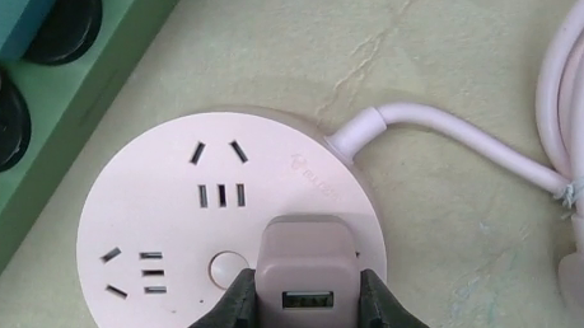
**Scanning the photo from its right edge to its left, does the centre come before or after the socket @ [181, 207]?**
before

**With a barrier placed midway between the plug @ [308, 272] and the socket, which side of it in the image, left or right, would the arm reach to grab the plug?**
right

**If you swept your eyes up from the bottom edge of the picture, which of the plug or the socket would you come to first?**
the plug

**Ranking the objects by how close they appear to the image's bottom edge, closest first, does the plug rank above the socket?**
yes

